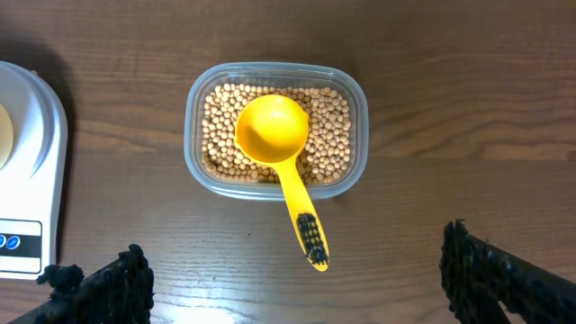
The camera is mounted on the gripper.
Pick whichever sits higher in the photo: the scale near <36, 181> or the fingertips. The scale near <36, 181>
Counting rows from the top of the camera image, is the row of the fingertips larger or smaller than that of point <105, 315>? Smaller
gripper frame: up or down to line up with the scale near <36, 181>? Down
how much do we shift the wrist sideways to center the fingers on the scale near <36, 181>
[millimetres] Left 256 mm
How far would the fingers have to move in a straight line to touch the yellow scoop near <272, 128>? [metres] Approx. 0.186 m
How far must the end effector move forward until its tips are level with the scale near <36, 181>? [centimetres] Approx. 18.7 cm
